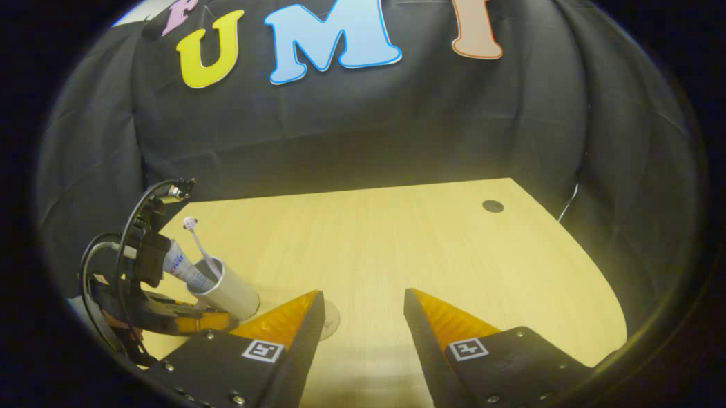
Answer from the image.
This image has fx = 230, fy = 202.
### What is the distance between the camera and the cup at 231,292 (millimeters)?
268 millimetres

### the depth at pixel 207,114 (millimeters)?
587 millimetres

### Guess how far pixel 551,244 is from the lens. Give it in millimeters.
331 millimetres

### Depth estimate for pixel 263,81, please. Give it in millimeters.
517 millimetres

